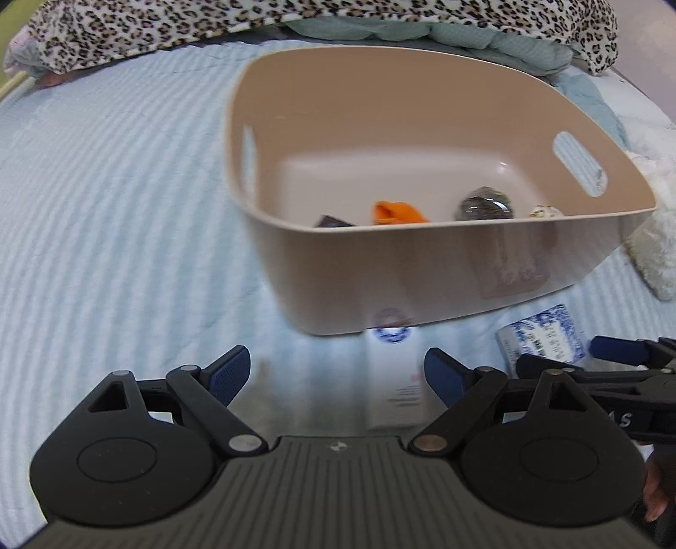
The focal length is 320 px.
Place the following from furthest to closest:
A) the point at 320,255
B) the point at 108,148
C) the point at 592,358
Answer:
the point at 108,148 > the point at 592,358 > the point at 320,255

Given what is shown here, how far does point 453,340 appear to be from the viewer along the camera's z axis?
0.200 meters

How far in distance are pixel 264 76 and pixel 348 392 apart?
0.751ft

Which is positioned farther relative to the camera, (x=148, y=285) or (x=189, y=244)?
(x=189, y=244)

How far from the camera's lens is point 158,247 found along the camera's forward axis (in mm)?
217

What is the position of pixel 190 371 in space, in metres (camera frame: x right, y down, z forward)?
(-0.050, 0.032, 0.094)

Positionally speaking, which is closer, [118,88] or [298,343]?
[298,343]

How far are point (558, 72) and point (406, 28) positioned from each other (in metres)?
0.416

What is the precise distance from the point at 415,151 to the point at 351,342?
20.9cm

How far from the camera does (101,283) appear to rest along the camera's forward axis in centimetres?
19.6

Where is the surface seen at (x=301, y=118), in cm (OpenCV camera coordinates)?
(-3.3, -13.7, 25.2)

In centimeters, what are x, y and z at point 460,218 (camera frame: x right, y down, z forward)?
(10.2, -4.7, 24.9)

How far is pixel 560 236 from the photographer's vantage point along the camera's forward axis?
4.82 inches

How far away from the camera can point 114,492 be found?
36 mm

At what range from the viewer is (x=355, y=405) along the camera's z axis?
175 millimetres

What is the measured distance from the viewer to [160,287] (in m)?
0.201

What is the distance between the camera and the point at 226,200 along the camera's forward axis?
0.809ft

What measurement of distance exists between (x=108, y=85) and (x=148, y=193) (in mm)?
386

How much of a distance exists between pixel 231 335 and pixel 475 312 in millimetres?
163

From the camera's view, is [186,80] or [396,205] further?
[186,80]

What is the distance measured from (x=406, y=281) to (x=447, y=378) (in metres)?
0.046

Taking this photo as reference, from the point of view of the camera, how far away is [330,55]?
0.688 ft

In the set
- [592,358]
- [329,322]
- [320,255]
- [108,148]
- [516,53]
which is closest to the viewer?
[320,255]
